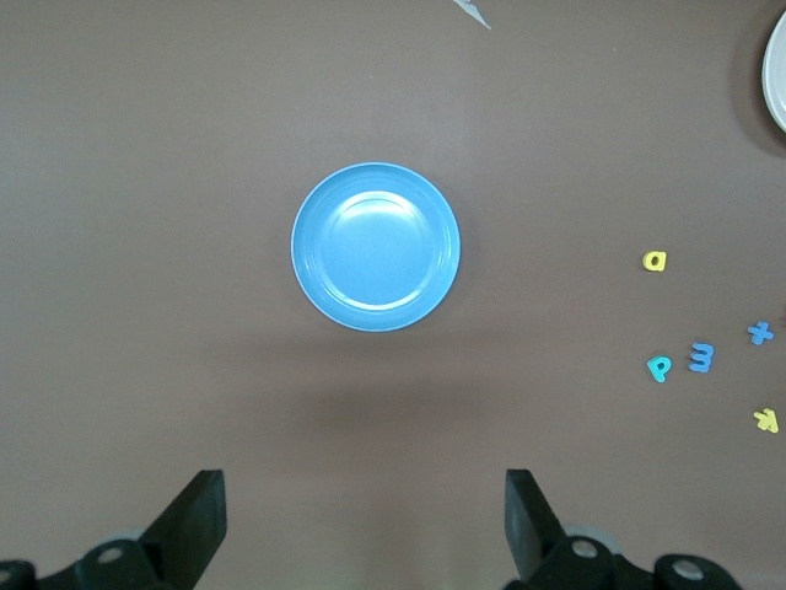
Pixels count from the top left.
Along the line the hand is pointing, how far ahead of the fingertips does the blue plate at pixel column 375, row 232 lie?
416mm

In the gripper frame, what's the up/down move from the current aim to the blue plate at pixel column 375, row 232?
107mm up

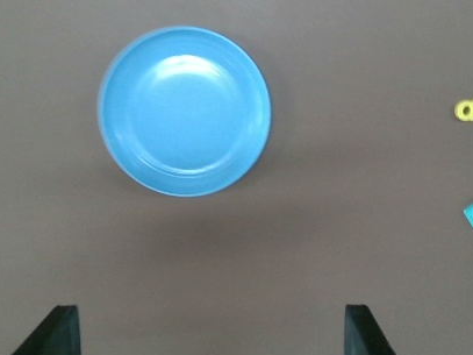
Along the line the hand is pointing, how far ahead of the fingertips does the blue plate at pixel column 185, row 109 lie?
380mm

In the gripper frame, what's the up/down move from the current aim to the blue plate at pixel column 185, row 109?
71mm up

